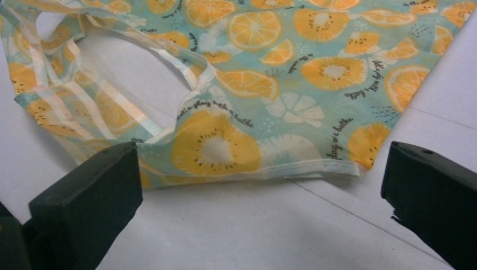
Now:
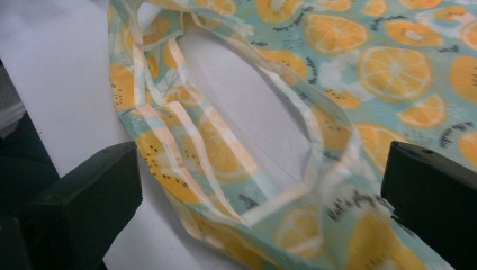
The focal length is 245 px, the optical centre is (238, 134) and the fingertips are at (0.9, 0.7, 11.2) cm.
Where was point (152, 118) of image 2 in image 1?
[43, 91]
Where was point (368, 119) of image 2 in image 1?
[237, 67]
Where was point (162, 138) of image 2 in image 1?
[51, 102]
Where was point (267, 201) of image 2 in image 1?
[152, 137]
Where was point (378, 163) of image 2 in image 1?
[230, 88]
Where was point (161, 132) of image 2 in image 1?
[51, 98]
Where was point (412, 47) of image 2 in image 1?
[267, 10]
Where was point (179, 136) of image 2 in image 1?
[70, 102]
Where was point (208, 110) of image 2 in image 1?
[102, 84]
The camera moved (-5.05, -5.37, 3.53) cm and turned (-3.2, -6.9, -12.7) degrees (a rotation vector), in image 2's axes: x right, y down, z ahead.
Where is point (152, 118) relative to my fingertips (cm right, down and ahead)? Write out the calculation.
In image 1: (43, 91)
Lens distortion: small
With the camera's turn undone = (43, 91) rotated by (3.2, 6.9, 12.7) degrees = (99, 45)
Parallax in y = 45 − 118 = -73 px
Pixels from centre = 45 − 134 = -89 px
Depth = (focal length × move down − pixels from centre × move ahead) / parallax = (245 × (-5.37) − (-89) × 3.53) / (-73) = (-1315.65 − (-314.17)) / (-73) = -1001.48 / (-73) = 13.7 cm
Right of the camera = (x − centre x) × depth / focal length = (152 − 238) × 13.7 / 245 = -4.8 cm
Down from the camera = (y − centre y) × depth / focal length = (118 − 134) × 13.7 / 245 = -0.9 cm
Offset = (right, down, depth) − fingertips = (-4.8, -0.9, 13.7) − (0.9, 0.7, 11.2) = (-5.7, -1.6, 2.5) cm
Between the fingers? no
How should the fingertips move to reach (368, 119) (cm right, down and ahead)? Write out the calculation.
In image 1: (237, 67)
Lens distortion: small
With the camera's turn undone = (237, 67) rotated by (3.2, 6.9, 12.7) degrees = (283, 56)
Parallax in x = 283 − 368 = -85 px
Pixels from centre = 283 − 238 = 45 px
Depth = (focal length × move right − pixels from centre × move ahead) / parallax = (245 × (-5.05) − 45 × 3.53) / (-85) = (-1237.25 − 158.85) / (-85) = -1396.1 / (-85) = 16.4 cm
Right of the camera = (x − centre x) × depth / focal length = (368 − 238) × 16.4 / 245 = 8.7 cm
Down from the camera = (y − centre y) × depth / focal length = (119 − 134) × 16.4 / 245 = -1.0 cm
Offset = (right, down, depth) − fingertips = (8.7, -1.0, 16.4) − (0.9, 0.7, 11.2) = (7.8, -1.7, 5.2) cm
Between the fingers? no
